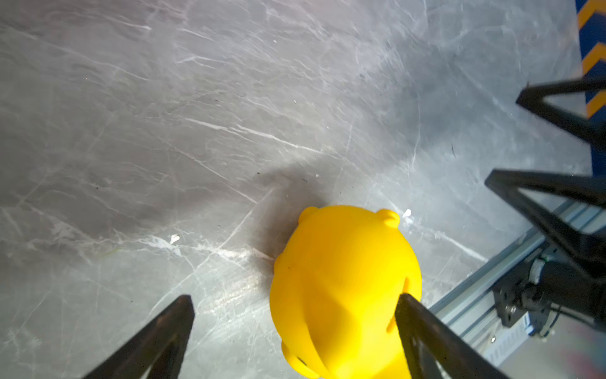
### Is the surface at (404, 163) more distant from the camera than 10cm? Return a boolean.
True

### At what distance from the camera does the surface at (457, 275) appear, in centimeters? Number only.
29.2

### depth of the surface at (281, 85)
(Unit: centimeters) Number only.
19.8

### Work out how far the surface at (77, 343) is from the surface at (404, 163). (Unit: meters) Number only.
0.332

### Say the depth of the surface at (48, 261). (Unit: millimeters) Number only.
146

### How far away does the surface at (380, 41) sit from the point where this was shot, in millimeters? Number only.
235

